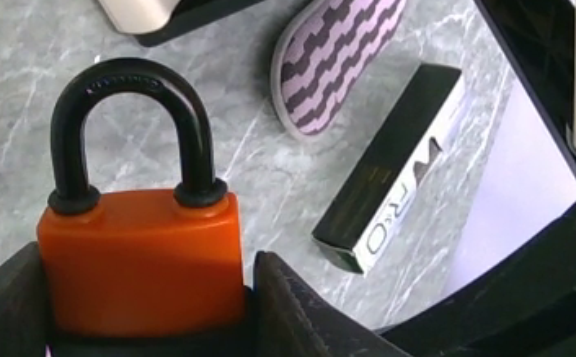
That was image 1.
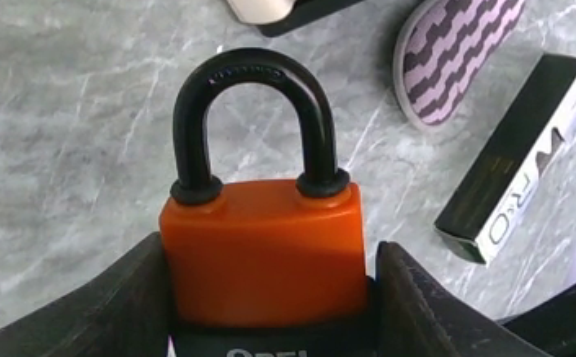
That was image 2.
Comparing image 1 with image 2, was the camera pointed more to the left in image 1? no
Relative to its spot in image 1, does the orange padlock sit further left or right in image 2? right
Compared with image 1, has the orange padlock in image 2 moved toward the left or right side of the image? right
